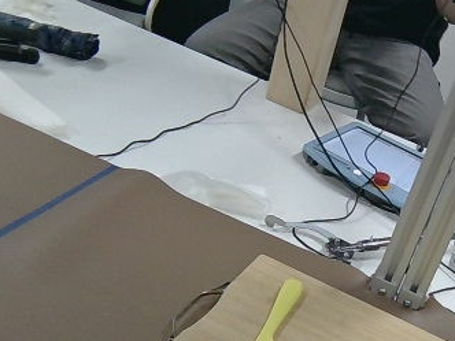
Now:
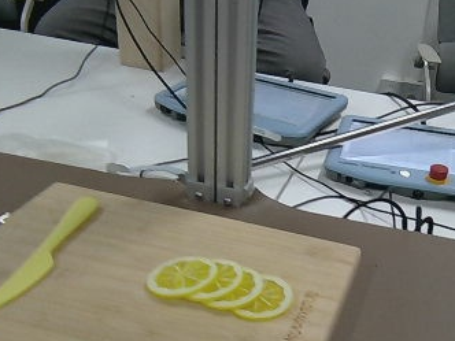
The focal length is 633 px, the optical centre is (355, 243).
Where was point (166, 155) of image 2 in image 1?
[314, 212]
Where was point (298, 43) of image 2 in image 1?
[428, 109]
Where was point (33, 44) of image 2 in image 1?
[190, 61]
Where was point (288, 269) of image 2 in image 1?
out of view
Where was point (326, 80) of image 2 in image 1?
hidden
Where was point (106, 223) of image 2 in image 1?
[311, 311]
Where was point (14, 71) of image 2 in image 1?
[173, 89]
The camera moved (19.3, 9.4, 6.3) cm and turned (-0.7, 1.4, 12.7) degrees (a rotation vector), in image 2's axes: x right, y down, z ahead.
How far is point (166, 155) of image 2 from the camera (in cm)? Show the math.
In image 1: (314, 212)
Lens distortion: small
Corrected for the turn = (314, 212) rotated by (0.7, -1.4, -12.7) degrees = (292, 216)
Shift in x = 292 − 166 = 126 px
Pixels from centre = 292 − 355 = -63 px
Depth = (focal length × move right − pixels from centre × move ahead) ÷ shift = (633 × 19.3 − (-63) × 6.3) ÷ 126 = (12216.9 − (-396.9)) ÷ 126 = 12613.8 ÷ 126 = 100.1 cm
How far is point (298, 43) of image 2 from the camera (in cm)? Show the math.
In image 1: (428, 109)
Lens distortion: small
Corrected for the turn = (428, 109) rotated by (0.7, -1.4, -12.7) degrees = (381, 90)
Shift in x = 381 − 298 = 83 px
Pixels from centre = 381 − 355 = 26 px
Depth = (focal length × move right − pixels from centre × move ahead) ÷ shift = (633 × 19.3 − 26 × 6.3) ÷ 83 = (12216.9 − 163.8) ÷ 83 = 12053.1 ÷ 83 = 145.2 cm
